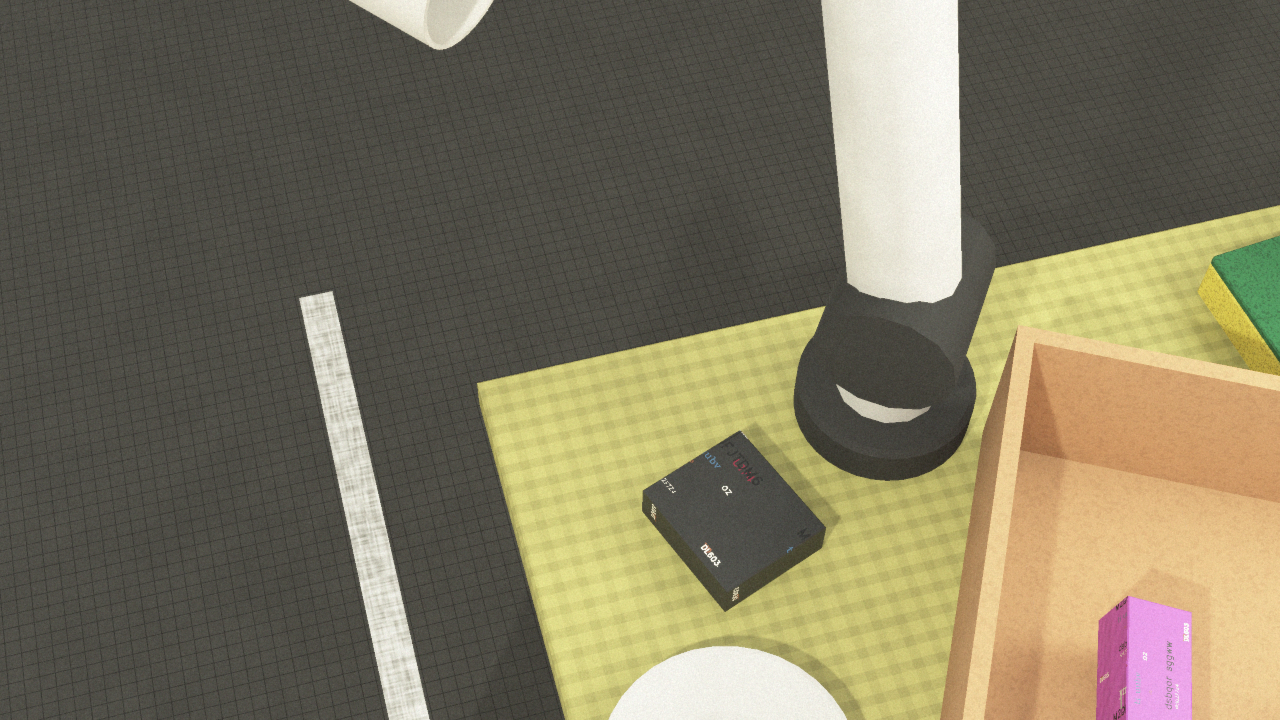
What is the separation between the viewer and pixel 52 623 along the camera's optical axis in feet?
6.385

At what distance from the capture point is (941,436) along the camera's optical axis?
1114mm

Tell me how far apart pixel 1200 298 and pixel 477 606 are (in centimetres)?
98.5

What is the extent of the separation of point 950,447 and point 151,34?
1652mm

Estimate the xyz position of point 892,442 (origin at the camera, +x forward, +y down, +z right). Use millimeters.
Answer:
(1111, 51, 158)

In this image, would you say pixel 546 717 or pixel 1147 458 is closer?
pixel 1147 458

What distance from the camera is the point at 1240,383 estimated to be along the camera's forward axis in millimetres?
1038

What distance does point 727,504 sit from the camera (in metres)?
1.093

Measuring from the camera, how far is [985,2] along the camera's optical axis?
2.501 m

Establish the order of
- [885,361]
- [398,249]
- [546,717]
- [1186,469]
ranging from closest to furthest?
[885,361] < [1186,469] < [546,717] < [398,249]

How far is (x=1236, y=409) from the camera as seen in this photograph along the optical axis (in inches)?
41.71

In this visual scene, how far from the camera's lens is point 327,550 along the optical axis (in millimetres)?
2002

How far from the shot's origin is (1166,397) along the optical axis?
1066 mm

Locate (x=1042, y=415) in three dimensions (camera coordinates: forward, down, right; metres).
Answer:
(1.110, 0.035, 0.251)

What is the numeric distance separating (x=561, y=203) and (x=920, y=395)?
1278 millimetres

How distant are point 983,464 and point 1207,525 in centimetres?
15.0

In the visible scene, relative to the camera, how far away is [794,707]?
103.5cm

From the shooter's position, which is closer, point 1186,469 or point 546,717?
point 1186,469

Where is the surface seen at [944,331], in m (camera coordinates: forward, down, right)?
(1.018, -0.016, 0.174)

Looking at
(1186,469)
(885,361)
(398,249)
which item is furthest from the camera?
(398,249)

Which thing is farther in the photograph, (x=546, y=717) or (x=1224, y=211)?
(x=1224, y=211)

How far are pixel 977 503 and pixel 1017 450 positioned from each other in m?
0.088

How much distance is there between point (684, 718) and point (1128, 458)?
13.02 inches
